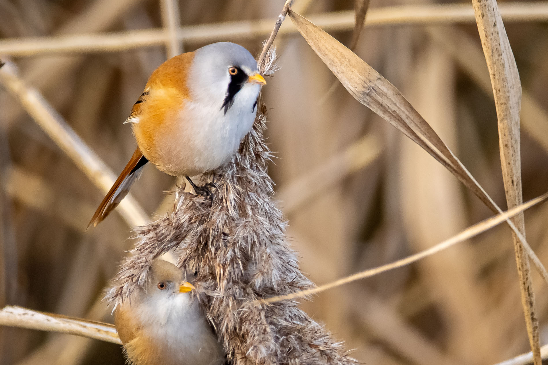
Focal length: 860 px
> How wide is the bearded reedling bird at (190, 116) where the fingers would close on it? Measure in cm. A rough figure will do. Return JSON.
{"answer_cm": 6}
